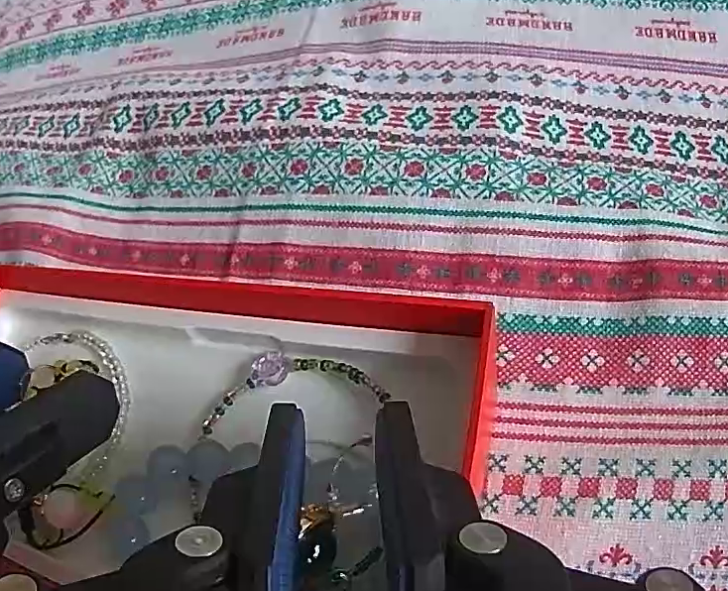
What's the spatial distance between the spot at (409, 324) and the spot at (466, 16) (mm)? 183 mm
is the spot at (522, 64) closer than 100 mm to the camera
True or false? False
Judging from the image, how far is the spot at (677, 463) from the spot at (333, 150) (mm)? 166 mm
Depth reading at the spot at (409, 324) (mm)? 156 mm
camera distance: the spot at (643, 362) less than the spot at (333, 150)? True or false? True
The spot at (466, 16) and the spot at (396, 151): which one is nearer to the camera? The spot at (396, 151)
Measure the straight-line distance from the spot at (643, 362) to the spot at (522, 64). (in mm) 141 mm
is the spot at (677, 463) closer than 300 mm to the camera
True or false? True
